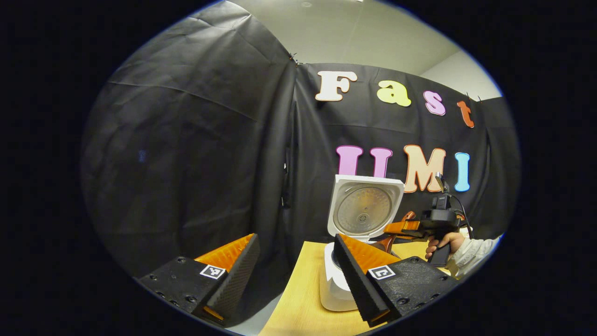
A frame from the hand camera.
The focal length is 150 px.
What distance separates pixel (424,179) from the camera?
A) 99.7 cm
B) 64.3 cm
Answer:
B
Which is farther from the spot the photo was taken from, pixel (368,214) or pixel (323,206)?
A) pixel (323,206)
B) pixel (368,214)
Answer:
A
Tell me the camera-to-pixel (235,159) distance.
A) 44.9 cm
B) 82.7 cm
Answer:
A
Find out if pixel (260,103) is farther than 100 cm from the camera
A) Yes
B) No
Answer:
B
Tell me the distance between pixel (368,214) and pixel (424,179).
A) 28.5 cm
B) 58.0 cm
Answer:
B
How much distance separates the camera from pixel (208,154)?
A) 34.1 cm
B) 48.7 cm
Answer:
A
